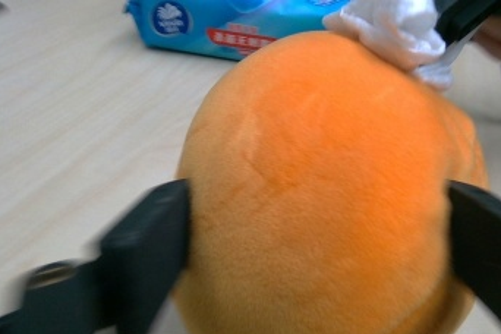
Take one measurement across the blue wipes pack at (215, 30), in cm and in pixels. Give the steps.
True size ≈ 15.6 cm
Opposite edges: (138, 30), (317, 30)
Size in pixels = 317 - 138 = 179 px
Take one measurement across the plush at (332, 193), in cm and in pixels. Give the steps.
True size ≈ 6.8 cm
Opposite edges: (190, 188), (446, 197)
Size in pixels = √((446 - 190)² + (197 - 188)²) = 256 px
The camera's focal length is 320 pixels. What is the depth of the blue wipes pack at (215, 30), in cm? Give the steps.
Depth = focal length × true size / size in pixels = 320 × 15.6 / 179 = 27.9 cm
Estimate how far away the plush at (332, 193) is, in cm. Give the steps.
Depth = focal length × true size / size in pixels = 320 × 6.8 / 256 = 8.5 cm
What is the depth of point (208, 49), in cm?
28.1
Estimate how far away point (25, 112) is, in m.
0.22
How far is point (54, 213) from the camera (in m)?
0.17
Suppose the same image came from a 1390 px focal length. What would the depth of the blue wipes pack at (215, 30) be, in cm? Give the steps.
Depth = focal length × true size / size in pixels = 1390 × 15.6 / 179 = 121.1 cm
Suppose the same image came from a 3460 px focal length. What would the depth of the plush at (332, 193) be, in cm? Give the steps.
Depth = focal length × true size / size in pixels = 3460 × 6.8 / 256 = 91.9 cm
